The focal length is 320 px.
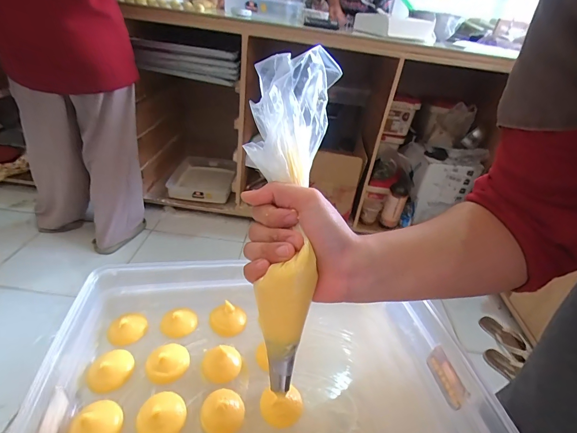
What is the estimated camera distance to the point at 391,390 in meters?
0.338

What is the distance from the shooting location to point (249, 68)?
1.047 metres

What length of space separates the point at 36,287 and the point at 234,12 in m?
1.089

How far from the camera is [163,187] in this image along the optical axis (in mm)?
1402

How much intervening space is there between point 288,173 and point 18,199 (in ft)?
5.197

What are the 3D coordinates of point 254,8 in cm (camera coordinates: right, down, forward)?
(-10.9, -66.0, 102.7)

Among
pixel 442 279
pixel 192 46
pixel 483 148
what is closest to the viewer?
pixel 442 279

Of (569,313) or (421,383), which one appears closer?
(421,383)

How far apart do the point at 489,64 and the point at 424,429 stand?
3.827ft

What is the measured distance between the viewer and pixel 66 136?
3.343ft

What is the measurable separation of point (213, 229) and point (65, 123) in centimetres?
67.1

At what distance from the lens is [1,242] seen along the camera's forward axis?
1.201 meters

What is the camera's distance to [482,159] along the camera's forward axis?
1270mm

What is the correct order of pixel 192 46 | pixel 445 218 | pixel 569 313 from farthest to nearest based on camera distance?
pixel 192 46 → pixel 569 313 → pixel 445 218

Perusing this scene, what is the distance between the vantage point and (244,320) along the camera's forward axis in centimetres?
38.0

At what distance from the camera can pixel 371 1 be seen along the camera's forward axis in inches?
51.05

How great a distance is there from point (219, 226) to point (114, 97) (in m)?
0.668

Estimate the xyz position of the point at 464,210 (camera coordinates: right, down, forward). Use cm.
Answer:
(16.7, -0.6, 30.7)

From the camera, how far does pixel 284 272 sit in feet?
0.755

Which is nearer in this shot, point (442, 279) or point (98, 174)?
point (442, 279)

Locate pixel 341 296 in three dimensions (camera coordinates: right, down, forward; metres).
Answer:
(0.041, 0.062, 0.251)

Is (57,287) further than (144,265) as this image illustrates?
Yes

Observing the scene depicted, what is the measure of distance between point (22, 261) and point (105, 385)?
105.7 cm
